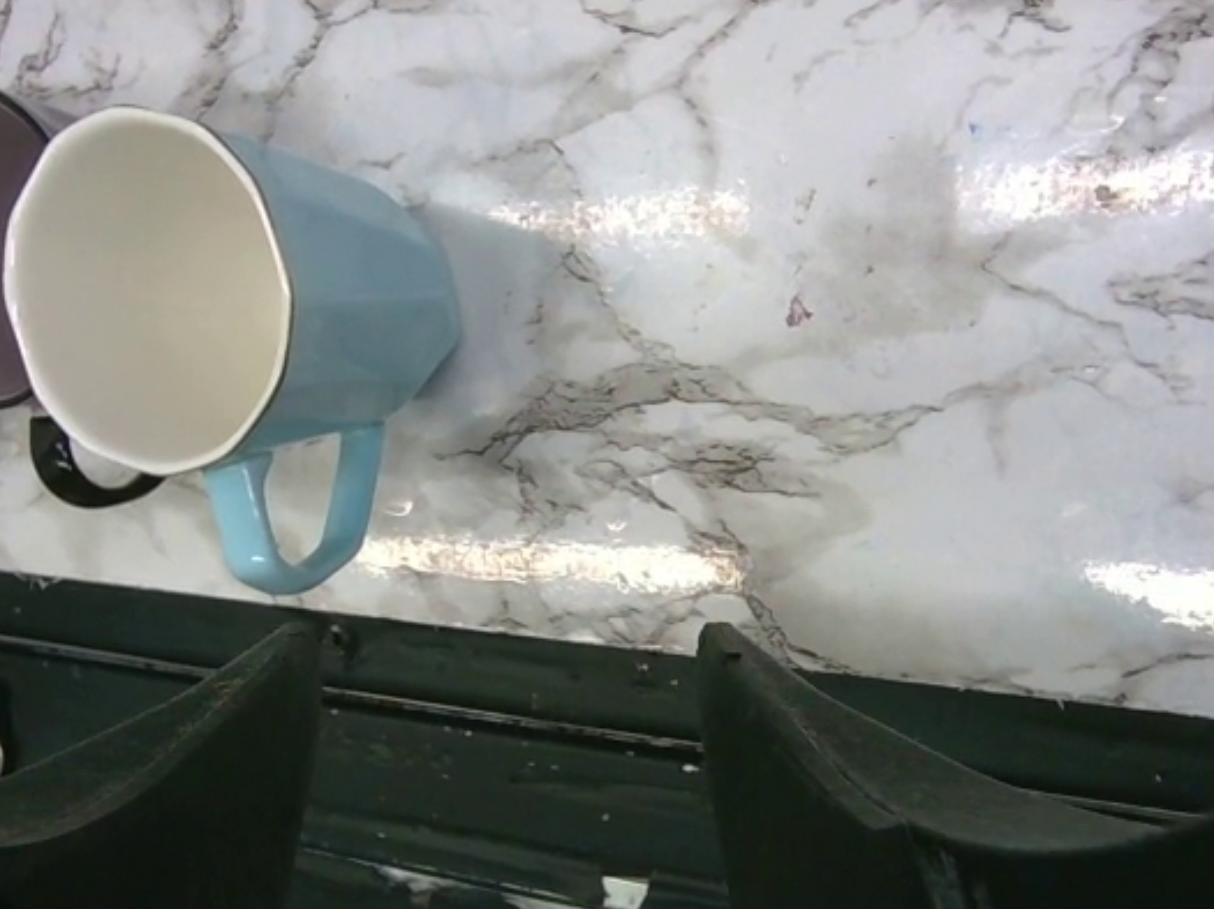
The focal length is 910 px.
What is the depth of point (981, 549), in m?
0.259
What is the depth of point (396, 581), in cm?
32.8
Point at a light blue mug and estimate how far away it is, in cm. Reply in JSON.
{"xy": [223, 299], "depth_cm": 23.8}
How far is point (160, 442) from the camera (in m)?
0.220
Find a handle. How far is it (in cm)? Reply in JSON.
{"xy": [239, 484], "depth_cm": 22.1}
